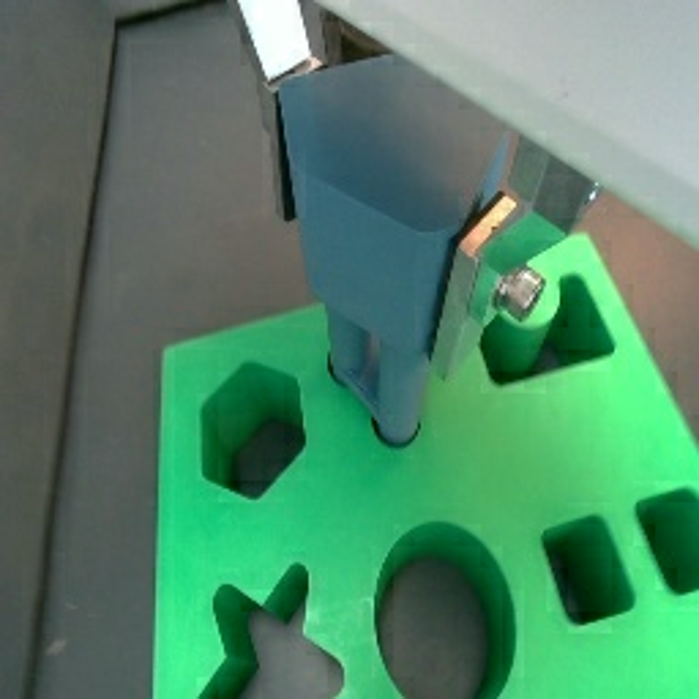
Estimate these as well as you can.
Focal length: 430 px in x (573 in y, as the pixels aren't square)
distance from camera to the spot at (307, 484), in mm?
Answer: 187
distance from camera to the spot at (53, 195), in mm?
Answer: 313
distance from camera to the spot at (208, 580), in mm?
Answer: 173
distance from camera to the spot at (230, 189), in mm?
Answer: 339
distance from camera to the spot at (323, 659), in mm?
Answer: 193
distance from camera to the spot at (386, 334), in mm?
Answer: 139
